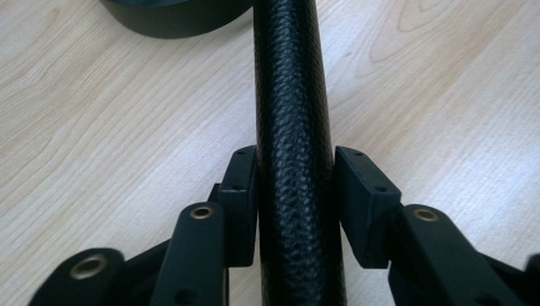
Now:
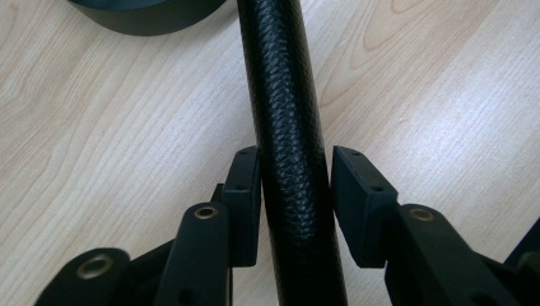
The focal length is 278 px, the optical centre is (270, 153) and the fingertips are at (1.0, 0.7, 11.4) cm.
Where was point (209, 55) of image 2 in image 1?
[220, 58]
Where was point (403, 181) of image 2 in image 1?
[409, 191]
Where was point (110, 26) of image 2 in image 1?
[134, 27]
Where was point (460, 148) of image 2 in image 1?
[470, 163]
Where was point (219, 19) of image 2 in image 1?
[234, 29]
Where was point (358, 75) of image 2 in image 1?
[363, 85]
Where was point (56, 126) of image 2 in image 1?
[64, 112]
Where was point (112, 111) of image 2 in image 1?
[119, 101]
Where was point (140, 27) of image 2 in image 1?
[161, 29]
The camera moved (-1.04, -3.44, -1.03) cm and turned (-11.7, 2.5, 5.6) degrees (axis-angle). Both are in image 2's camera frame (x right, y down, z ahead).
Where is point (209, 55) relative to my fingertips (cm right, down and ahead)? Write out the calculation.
Match in image 1: (220, 58)
Lens distortion: small
Without the rotation = (220, 58) rotated by (11.7, -2.5, -5.6) degrees = (189, -6)
Shift in y = -6 - 55 = -61 px
Pixels from centre = -6 - 153 = -159 px
Depth = (focal length · move down - pixels from centre · move ahead) / shift = (278 · (-3.44) - (-159) · (-1.03)) / (-61) = (-956.32 - 163.77) / (-61) = -1120.09 / (-61) = 18.4 cm
Right of the camera = (x - centre x) · depth / focal length = (209 - 270) · 18.4 / 278 = -4.0 cm
Down from the camera = (y - centre y) · depth / focal length = (55 - 153) · 18.4 / 278 = -6.5 cm
Offset = (right, down, depth) - fingertips = (-4.0, -6.5, 18.4) - (1.0, 0.7, 11.4) = (-5.0, -7.2, 7.0) cm
Would the fingertips close on that exact spot? no
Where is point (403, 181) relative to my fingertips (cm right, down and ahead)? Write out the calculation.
Match in image 1: (409, 191)
Lens distortion: small
Without the rotation = (409, 191) rotated by (11.7, -2.5, -5.6) degrees = (394, 121)
Shift in y = 121 - 181 = -60 px
Pixels from centre = 121 - 153 = -32 px
Depth = (focal length · move down - pixels from centre · move ahead) / shift = (278 · (-3.44) - (-32) · (-1.03)) / (-60) = (-956.32 - 32.96) / (-60) = -989.28 / (-60) = 16.5 cm
Right of the camera = (x - centre x) · depth / focal length = (403 - 270) · 16.5 / 278 = 7.9 cm
Down from the camera = (y - centre y) · depth / focal length = (181 - 153) · 16.5 / 278 = 1.7 cm
Offset = (right, down, depth) - fingertips = (7.9, 1.7, 16.5) - (1.0, 0.7, 11.4) = (6.9, 1.0, 5.1) cm
Would the fingertips close on that exact spot? no
